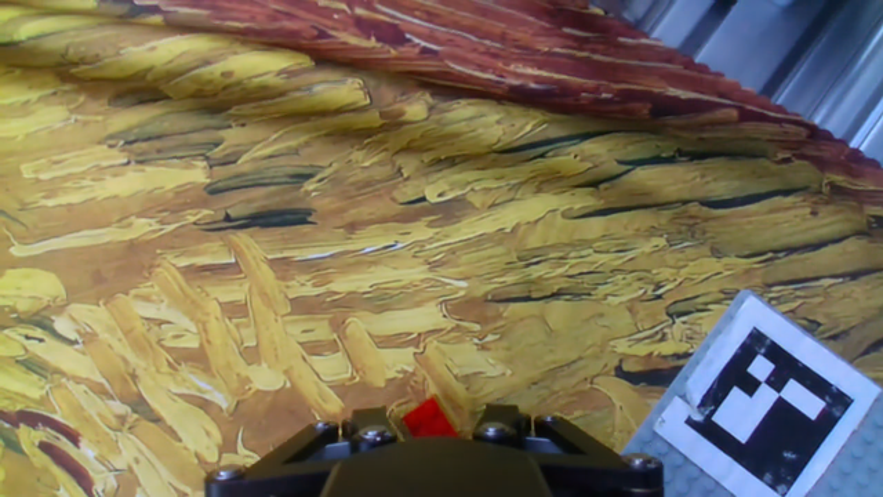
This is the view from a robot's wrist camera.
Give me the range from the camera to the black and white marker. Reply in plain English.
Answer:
The camera sees the black and white marker at a depth of 10.3 inches.
